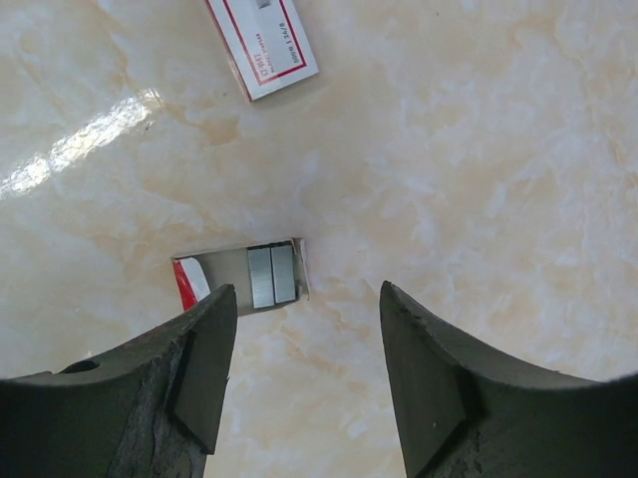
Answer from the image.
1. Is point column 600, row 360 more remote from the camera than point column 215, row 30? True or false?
True
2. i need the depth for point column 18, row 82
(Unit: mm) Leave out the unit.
178
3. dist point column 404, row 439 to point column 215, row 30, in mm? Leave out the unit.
199
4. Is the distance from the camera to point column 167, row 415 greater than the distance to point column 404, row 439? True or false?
False
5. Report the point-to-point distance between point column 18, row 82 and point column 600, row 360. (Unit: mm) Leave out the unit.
454
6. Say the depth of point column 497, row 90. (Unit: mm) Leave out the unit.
248
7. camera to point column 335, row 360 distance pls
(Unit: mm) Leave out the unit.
261
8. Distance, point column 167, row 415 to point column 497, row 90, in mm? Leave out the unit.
260
